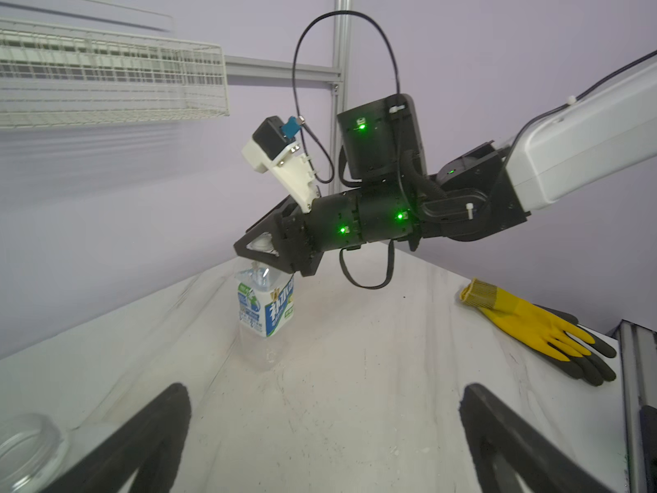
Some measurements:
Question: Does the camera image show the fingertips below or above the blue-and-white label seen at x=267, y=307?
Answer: below

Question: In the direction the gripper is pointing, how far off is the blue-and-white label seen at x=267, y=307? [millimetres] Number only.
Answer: 228

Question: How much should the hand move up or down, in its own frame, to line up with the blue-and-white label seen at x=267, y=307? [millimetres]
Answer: down by 148

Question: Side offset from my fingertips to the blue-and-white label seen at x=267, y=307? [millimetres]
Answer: left by 80

